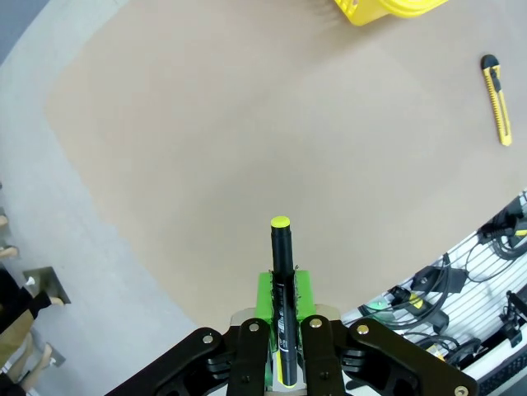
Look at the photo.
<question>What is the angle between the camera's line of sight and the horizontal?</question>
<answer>about 73 deg</answer>
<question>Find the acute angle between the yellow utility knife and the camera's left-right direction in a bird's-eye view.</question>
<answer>about 74 deg</answer>
